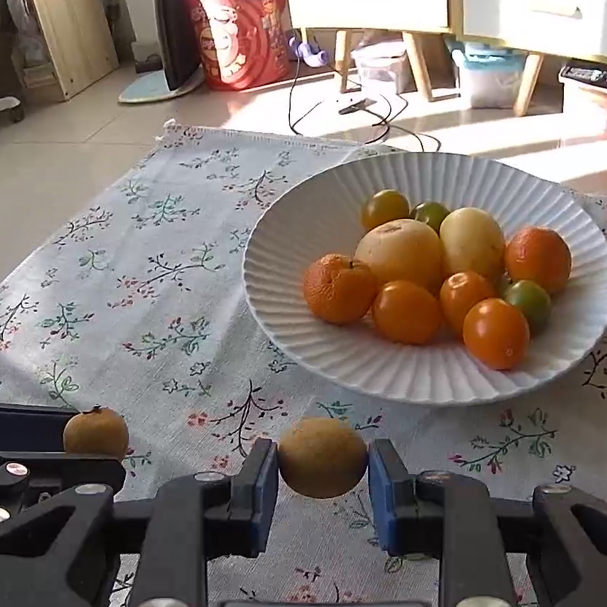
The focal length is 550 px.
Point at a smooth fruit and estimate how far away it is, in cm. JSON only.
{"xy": [322, 456], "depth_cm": 13.8}
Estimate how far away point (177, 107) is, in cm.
137.5
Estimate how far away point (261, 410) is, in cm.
28.3
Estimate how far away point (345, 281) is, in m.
0.273
